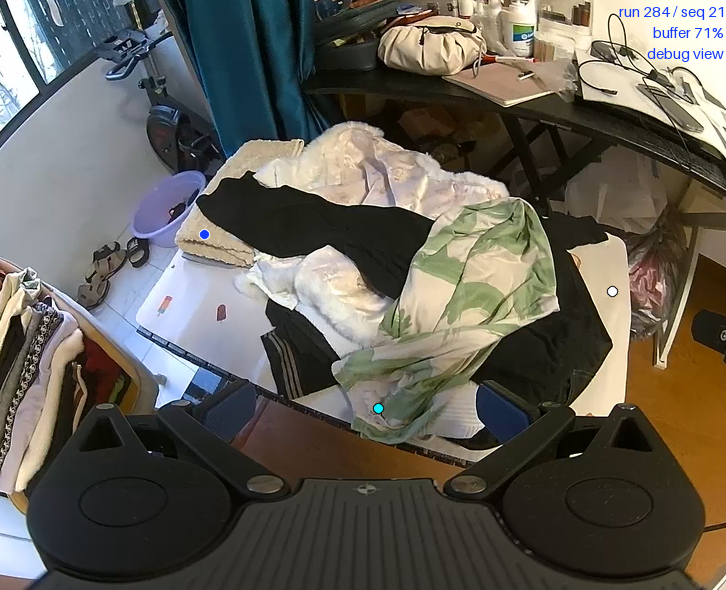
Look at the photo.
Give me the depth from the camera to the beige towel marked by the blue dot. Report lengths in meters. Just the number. 0.641
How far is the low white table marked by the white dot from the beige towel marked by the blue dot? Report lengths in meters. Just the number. 0.791
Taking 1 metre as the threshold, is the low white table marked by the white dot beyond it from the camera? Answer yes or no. No.
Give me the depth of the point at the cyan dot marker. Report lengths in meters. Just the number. 0.463
